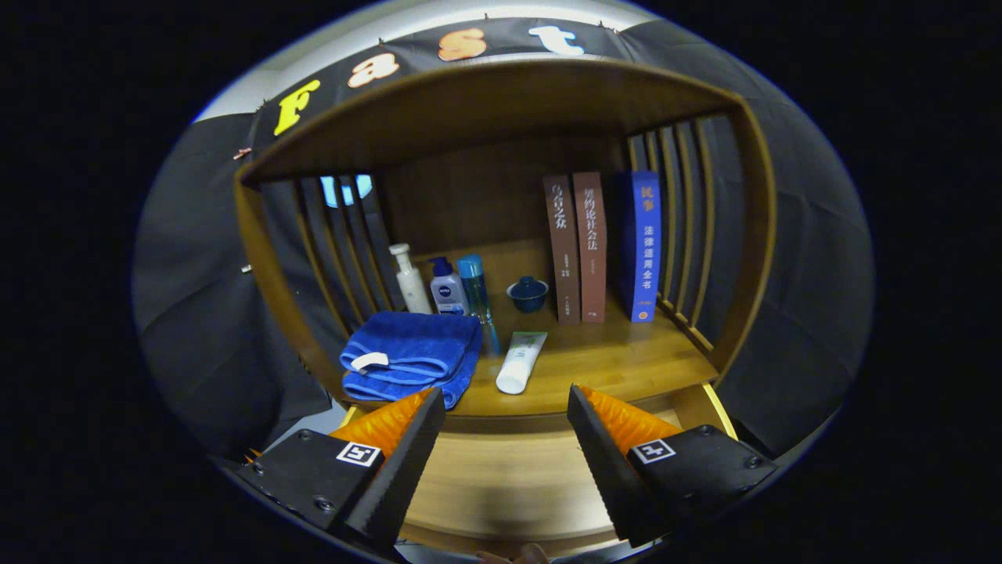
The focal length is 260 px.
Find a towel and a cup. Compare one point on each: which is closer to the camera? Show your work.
Towel: at (410, 357), depth ≈ 29.2 cm
Cup: at (528, 294), depth ≈ 44.1 cm
Compare the depths: 29.2 < 44.1
Answer: towel
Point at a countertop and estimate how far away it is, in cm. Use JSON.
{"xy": [618, 357], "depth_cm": 31.6}
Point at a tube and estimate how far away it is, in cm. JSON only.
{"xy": [520, 361], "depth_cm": 30.5}
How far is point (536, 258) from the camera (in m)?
0.527
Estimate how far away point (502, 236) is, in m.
0.511
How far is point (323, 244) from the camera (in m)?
0.325
